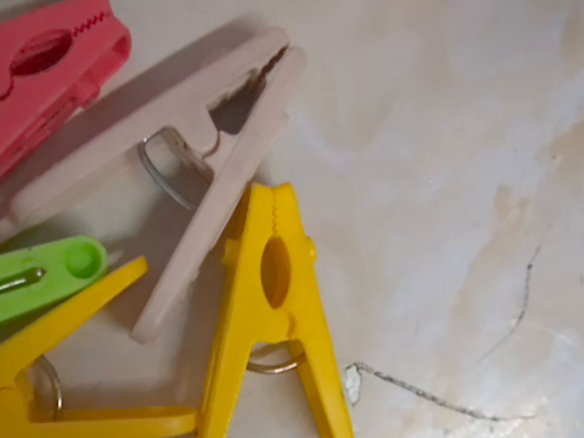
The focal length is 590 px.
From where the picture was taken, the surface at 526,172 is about 13.8 centimeters away.
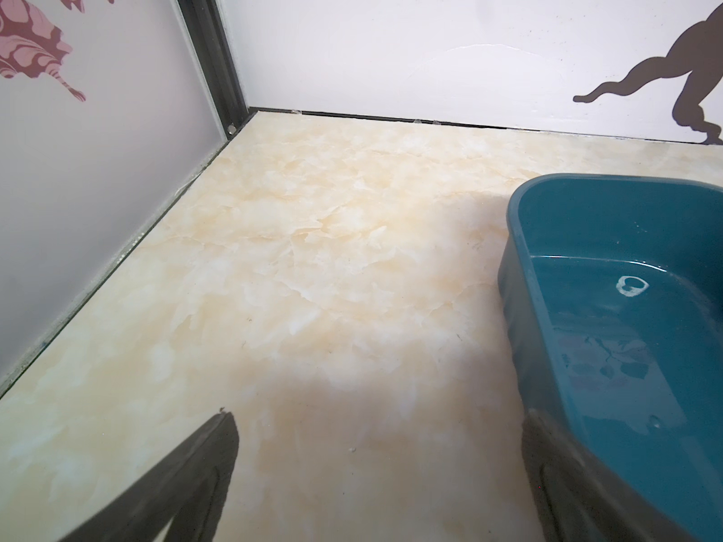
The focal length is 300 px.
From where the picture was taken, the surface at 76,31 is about 25.0 centimeters away.
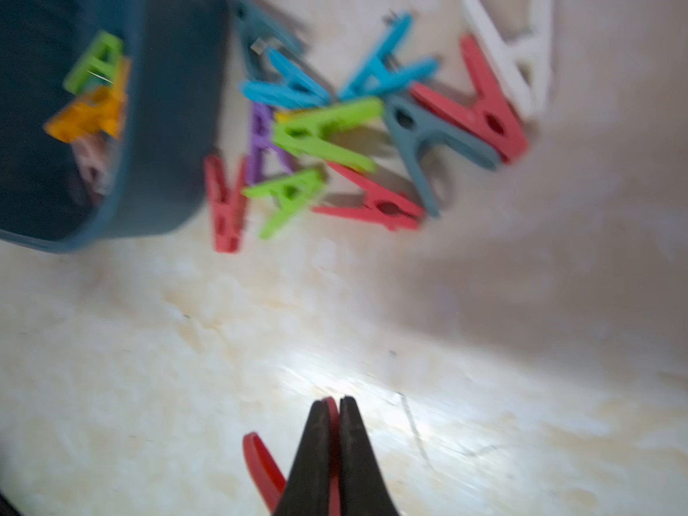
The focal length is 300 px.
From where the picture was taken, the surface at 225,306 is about 18.8 centimeters away.
